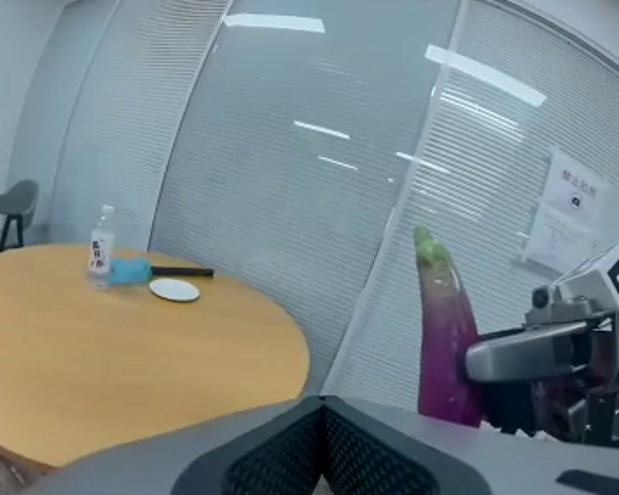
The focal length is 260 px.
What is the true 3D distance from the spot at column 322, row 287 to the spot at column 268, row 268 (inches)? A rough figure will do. about 10 inches
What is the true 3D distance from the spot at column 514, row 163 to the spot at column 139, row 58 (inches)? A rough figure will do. about 79 inches
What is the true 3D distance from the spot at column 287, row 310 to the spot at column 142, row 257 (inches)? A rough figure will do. about 25 inches
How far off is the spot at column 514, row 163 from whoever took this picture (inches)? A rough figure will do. about 34 inches
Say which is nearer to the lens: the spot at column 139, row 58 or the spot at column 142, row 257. the spot at column 142, row 257
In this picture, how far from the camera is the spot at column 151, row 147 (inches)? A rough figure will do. about 48 inches
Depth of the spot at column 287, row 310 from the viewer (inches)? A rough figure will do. about 44 inches
